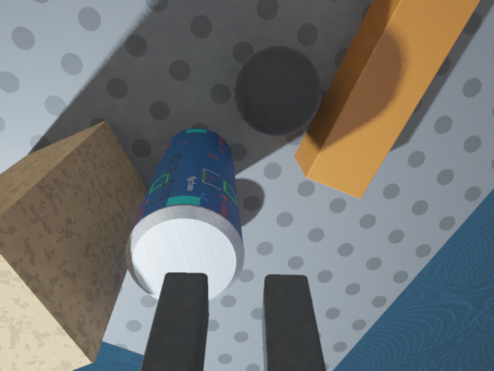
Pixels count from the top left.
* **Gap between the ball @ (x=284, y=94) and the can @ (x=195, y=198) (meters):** 0.023
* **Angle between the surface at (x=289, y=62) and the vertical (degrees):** 43
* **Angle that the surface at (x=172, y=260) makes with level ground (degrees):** 0
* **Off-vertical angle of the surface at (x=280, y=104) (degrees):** 81
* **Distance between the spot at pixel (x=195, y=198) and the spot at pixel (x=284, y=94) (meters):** 0.088
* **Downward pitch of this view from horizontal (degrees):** 66
